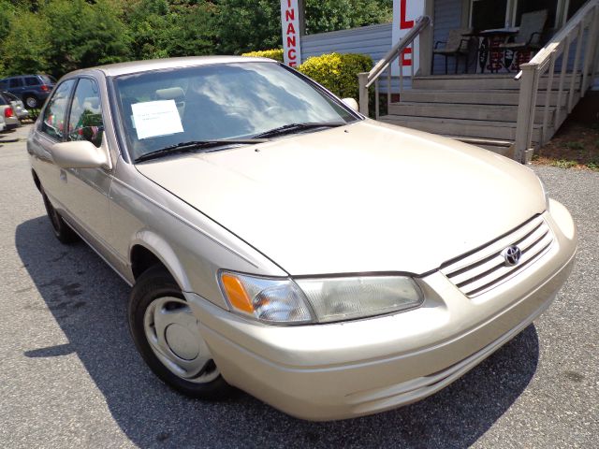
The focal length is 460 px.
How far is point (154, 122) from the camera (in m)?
2.617
